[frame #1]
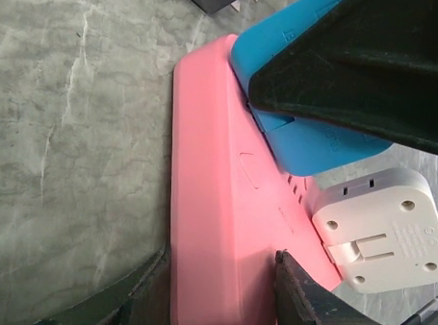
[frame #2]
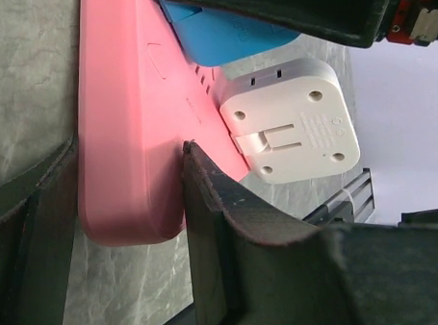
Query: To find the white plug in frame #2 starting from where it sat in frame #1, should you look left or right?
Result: Left
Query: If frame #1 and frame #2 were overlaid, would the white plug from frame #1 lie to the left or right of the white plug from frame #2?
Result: Right
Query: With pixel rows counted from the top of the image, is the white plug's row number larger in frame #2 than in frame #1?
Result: No
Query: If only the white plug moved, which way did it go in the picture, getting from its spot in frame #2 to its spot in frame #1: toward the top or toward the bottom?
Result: Toward the bottom
